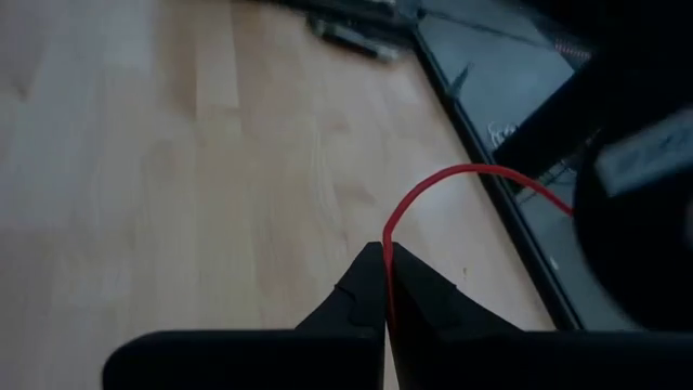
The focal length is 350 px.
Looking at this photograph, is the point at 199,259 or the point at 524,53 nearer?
the point at 199,259

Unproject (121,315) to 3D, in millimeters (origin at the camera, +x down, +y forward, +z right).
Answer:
(78, 230, -151)

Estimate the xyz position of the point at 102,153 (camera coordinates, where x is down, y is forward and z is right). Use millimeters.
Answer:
(-37, 288, -206)

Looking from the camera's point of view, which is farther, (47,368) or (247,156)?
(247,156)

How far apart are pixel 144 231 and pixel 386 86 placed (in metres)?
0.372

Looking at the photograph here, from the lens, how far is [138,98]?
334 millimetres

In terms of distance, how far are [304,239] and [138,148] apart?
0.543 ft

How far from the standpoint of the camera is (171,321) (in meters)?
0.239

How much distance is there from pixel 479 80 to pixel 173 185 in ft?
8.819

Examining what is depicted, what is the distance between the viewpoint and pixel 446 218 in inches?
15.78

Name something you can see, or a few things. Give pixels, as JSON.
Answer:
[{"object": "red cord", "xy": [452, 171]}]

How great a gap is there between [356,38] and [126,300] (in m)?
0.458

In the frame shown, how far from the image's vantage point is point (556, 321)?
370 mm

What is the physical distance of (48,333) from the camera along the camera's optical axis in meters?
0.211

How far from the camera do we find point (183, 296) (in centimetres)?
25.1

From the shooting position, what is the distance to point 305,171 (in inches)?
14.20

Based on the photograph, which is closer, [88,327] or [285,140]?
[88,327]

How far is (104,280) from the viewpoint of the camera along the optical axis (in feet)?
0.780
